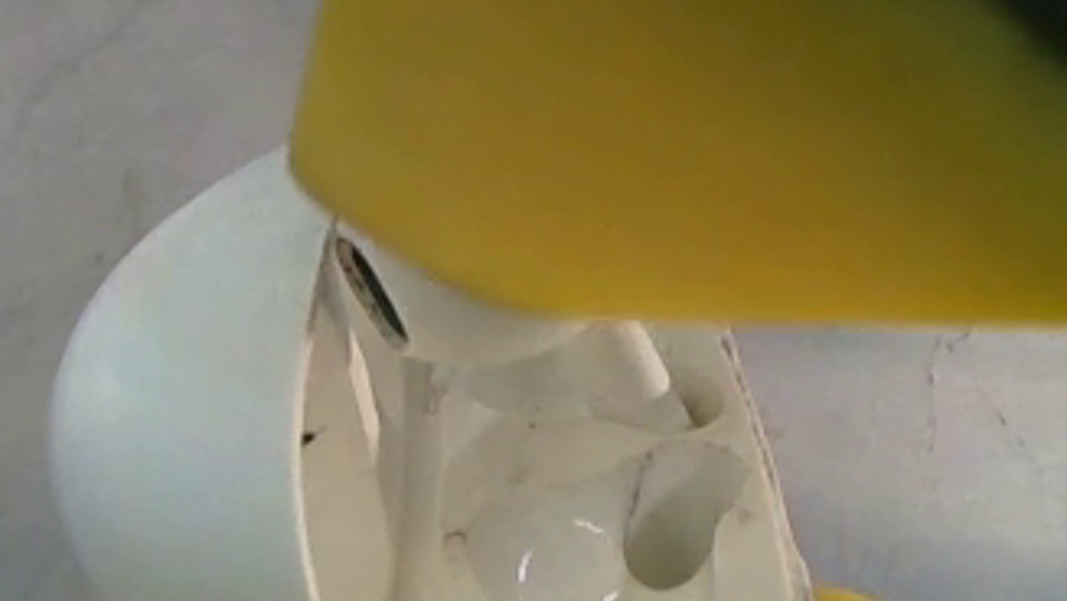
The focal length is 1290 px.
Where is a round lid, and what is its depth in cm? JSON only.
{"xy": [226, 419], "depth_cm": 5.7}
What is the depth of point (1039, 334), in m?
0.438
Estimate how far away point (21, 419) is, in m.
0.353
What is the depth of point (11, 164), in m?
0.437
